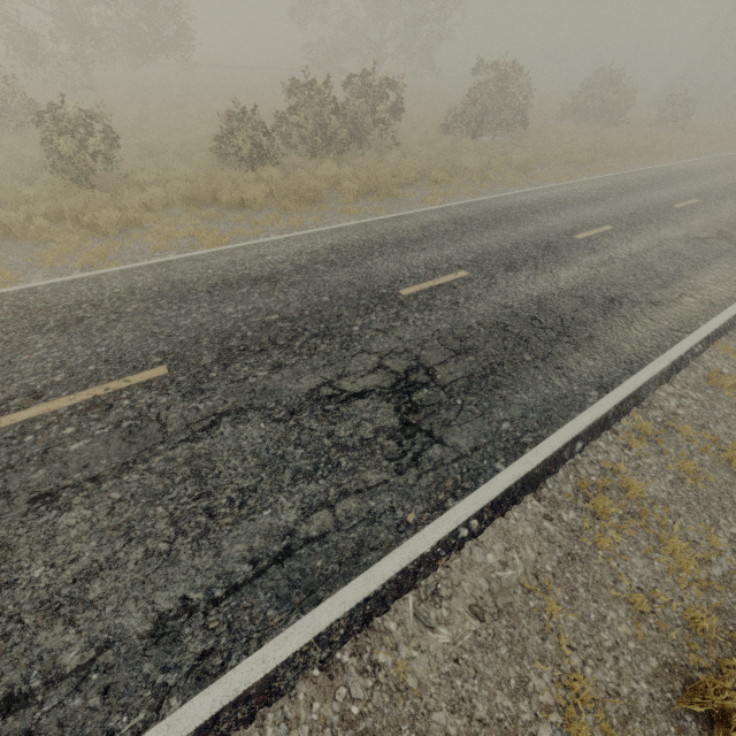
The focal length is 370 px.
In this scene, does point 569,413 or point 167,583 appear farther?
point 569,413

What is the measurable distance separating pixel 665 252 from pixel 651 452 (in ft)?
23.2

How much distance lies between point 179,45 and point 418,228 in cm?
2381

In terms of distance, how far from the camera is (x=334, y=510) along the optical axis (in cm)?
373

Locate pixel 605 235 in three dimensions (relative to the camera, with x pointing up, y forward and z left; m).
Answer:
(3.55, 9.83, -6.34)

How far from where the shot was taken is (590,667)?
307cm

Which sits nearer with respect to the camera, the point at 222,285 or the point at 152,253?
the point at 222,285

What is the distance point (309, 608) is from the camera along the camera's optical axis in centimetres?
311

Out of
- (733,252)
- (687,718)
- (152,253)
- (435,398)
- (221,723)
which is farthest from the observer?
(733,252)

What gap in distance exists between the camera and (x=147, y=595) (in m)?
3.07

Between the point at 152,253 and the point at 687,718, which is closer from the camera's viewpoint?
the point at 687,718

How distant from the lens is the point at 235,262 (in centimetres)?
750

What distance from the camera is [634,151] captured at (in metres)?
20.8

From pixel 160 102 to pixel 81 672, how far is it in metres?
28.0

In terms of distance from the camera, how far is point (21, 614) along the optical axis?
290 centimetres

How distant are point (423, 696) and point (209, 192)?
1194 cm

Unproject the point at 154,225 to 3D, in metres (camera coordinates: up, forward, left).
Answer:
(3.52, 9.13, 5.29)

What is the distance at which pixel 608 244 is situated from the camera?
9.37m

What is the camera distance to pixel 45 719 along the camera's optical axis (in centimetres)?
251

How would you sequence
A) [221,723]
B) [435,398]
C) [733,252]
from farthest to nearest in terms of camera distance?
[733,252]
[435,398]
[221,723]

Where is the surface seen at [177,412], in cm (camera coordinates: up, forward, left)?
(-53, 445, 230)
